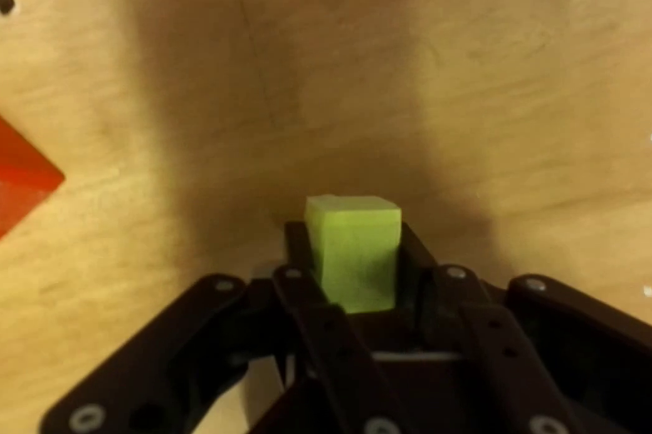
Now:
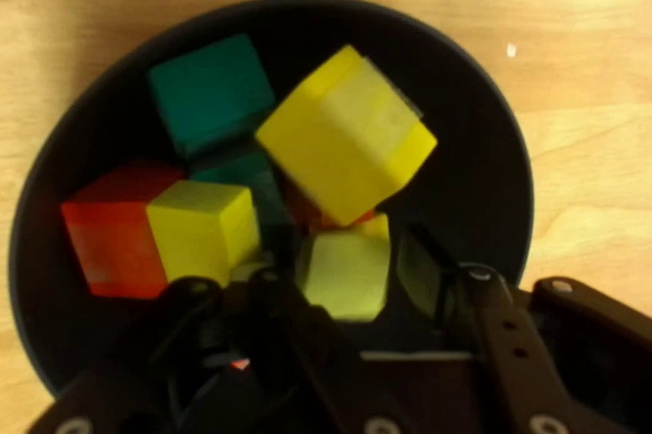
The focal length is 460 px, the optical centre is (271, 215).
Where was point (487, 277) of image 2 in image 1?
on the gripper
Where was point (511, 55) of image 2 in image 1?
[648, 295]
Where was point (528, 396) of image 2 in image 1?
on the gripper
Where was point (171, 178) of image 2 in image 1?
out of view
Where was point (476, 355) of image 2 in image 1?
on the gripper
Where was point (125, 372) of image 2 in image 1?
on the gripper
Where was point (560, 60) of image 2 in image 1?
out of view
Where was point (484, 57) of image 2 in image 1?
[621, 303]
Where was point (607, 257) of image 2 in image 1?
out of view
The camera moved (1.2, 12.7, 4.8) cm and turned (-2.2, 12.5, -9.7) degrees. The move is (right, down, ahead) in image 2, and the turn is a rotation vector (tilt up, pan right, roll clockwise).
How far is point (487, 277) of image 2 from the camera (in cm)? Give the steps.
In image 1: it moves with the camera, so can't triangulate
Depth ≈ 12.5 cm
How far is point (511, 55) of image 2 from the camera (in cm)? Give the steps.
In image 1: (648, 295)
Lens distortion: small
Corrected for the turn = (648, 295) rotated by (2.2, -12.5, 9.7) degrees = (488, 314)
Parallax in y = 314 - 55 = 259 px
Pixels from centre = 314 - 215 = 99 px
Depth = (focal length × move down - pixels from centre × move ahead) / parallax = (460 × 12.7 - 99 × 4.8) / 259 = (5842 - 475.2) / 259 = 5366.8 / 259 = 20.7 cm
